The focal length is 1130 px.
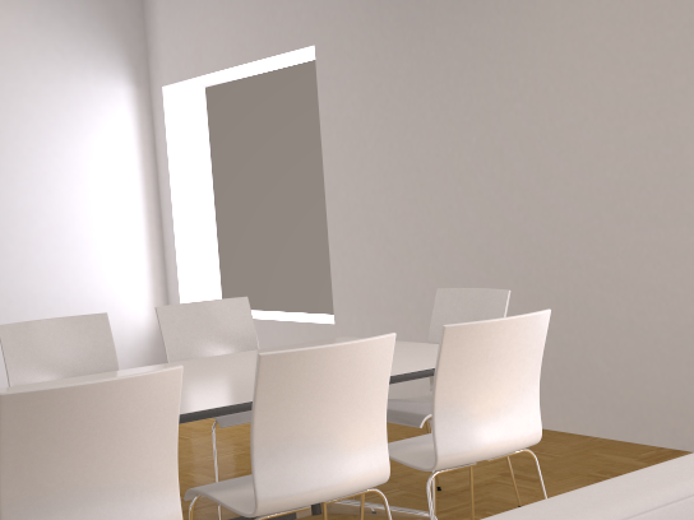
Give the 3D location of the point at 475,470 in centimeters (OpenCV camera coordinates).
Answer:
(62, 103, 545)

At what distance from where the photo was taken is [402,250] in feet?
23.8

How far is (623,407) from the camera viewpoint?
19.1ft

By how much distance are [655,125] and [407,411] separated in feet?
6.67

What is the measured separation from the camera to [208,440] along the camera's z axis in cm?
678

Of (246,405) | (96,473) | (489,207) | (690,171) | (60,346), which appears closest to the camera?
(96,473)

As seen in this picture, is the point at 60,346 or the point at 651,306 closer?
the point at 60,346

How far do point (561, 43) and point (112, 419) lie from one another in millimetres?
3870

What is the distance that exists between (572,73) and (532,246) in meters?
0.99

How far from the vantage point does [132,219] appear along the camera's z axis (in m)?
9.85

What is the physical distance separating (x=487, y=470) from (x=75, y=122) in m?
5.50

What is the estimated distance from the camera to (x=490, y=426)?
367cm

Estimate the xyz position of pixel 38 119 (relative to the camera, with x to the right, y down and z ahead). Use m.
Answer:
(-2.47, -1.13, 9.40)

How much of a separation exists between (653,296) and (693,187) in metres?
0.60

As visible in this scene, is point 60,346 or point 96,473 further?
point 60,346

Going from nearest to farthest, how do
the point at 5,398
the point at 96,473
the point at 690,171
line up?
1. the point at 5,398
2. the point at 96,473
3. the point at 690,171

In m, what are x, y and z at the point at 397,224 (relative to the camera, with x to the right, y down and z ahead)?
(0.33, -0.22, 7.27)

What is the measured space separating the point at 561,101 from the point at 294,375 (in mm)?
3326

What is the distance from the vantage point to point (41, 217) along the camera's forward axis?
9405mm

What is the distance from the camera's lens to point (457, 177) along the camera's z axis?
6755 mm

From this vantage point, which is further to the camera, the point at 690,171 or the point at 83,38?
the point at 83,38

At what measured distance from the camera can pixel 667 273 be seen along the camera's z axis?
550 cm

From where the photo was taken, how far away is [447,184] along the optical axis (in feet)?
22.4
